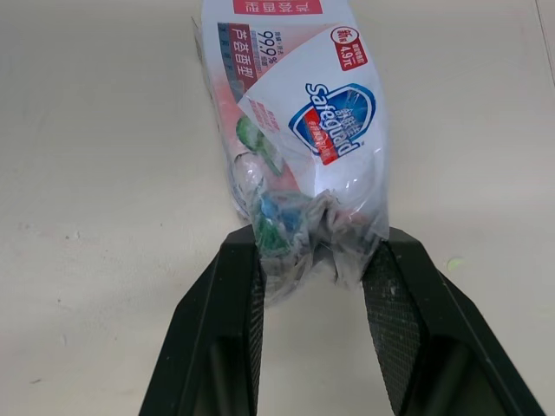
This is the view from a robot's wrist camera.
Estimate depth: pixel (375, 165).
3.4 in.
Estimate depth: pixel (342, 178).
3.3 in.
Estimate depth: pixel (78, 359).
4.5 in.
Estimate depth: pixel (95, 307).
4.7 in.
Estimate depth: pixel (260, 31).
4.6 in.
